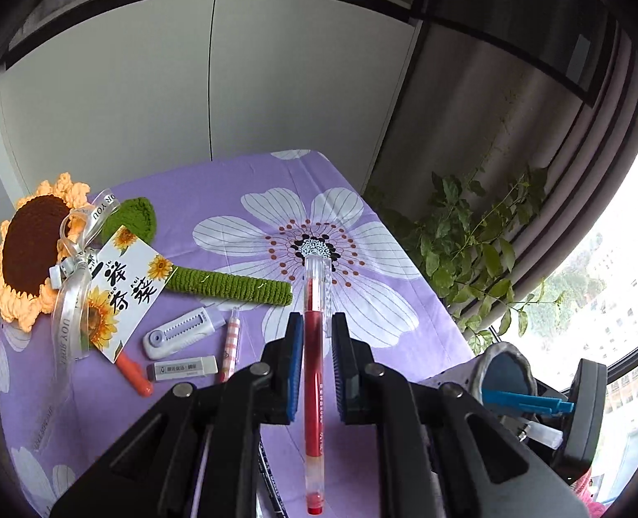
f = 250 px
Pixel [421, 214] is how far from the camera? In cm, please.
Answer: Approx. 77.9 centimeters
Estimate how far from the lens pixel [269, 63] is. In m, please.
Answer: Approx. 0.417 meters
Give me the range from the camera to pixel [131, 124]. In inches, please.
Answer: Approx. 14.3 inches
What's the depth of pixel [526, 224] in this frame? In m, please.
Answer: Approx. 0.476 meters
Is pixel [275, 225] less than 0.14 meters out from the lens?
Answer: No
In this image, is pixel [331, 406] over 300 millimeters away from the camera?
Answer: No
